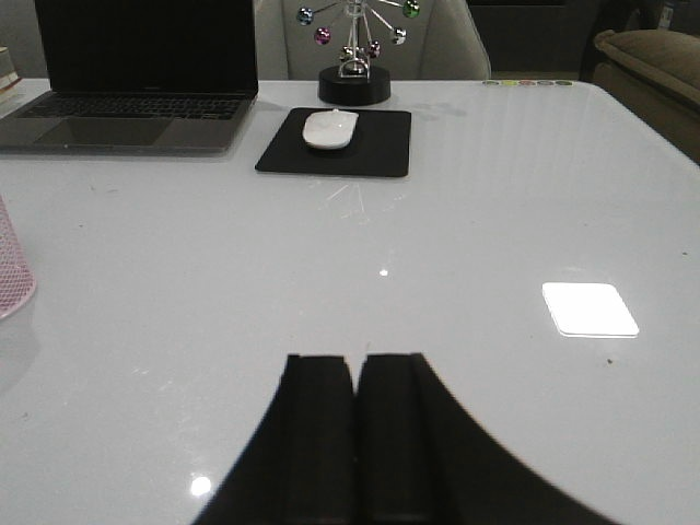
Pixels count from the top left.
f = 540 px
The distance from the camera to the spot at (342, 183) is 0.55 m.
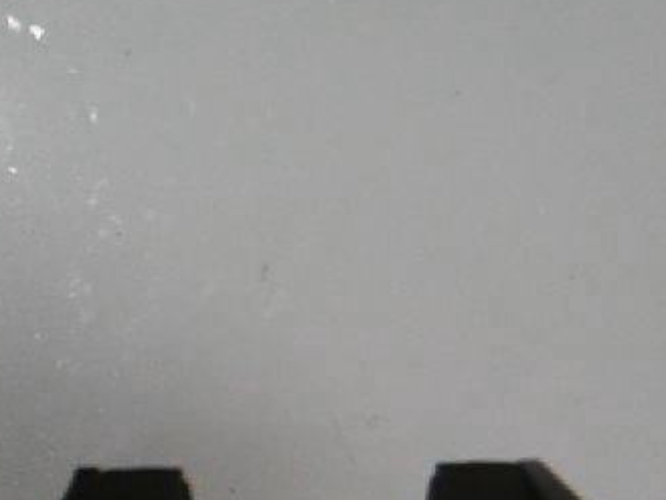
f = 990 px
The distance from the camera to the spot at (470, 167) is 0.37 m.
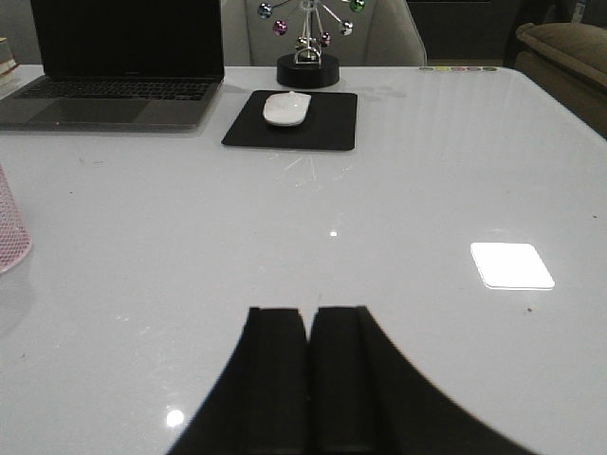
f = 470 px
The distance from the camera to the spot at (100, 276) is 0.37 m.
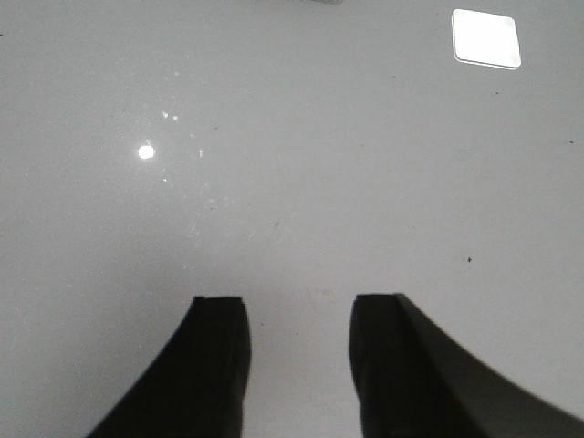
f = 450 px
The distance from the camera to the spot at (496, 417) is 0.07 m.
